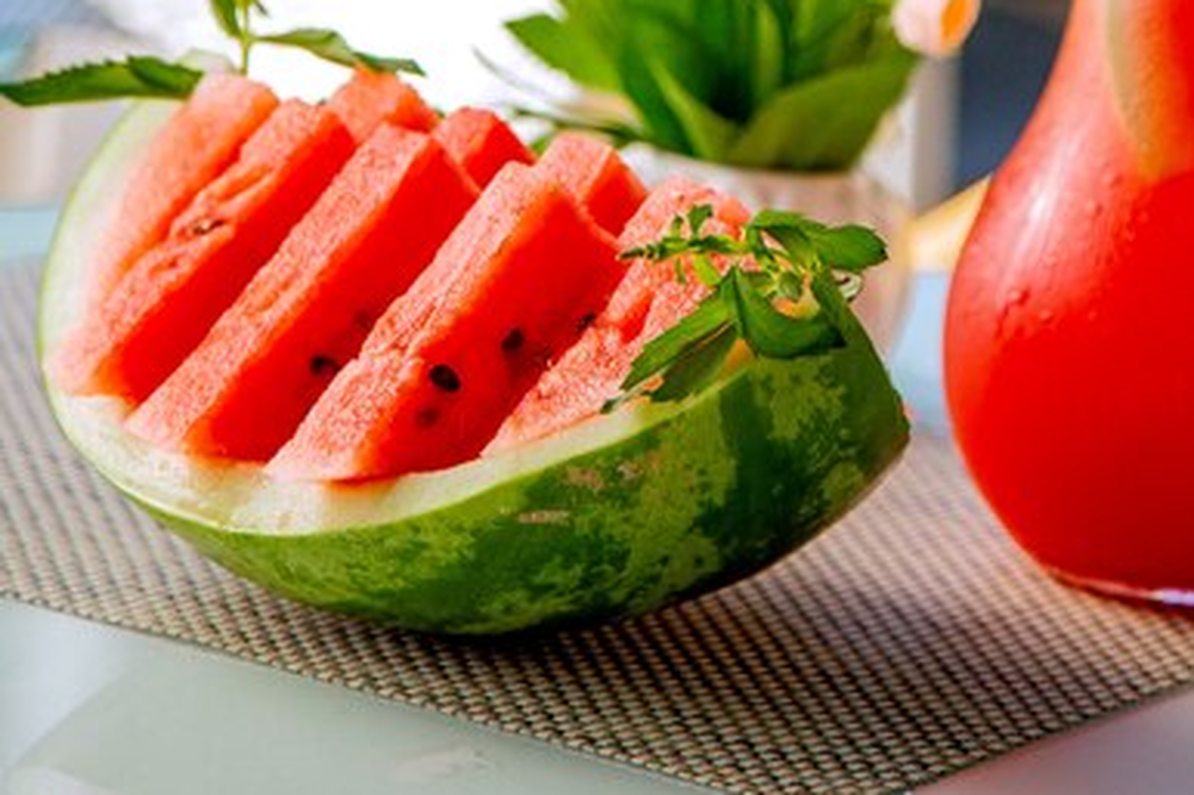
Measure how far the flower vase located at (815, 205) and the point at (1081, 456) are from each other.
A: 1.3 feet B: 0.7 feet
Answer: B
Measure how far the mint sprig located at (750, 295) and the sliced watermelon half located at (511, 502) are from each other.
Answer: 0.3 feet
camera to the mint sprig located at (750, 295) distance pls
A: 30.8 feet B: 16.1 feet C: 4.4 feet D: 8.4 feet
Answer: C
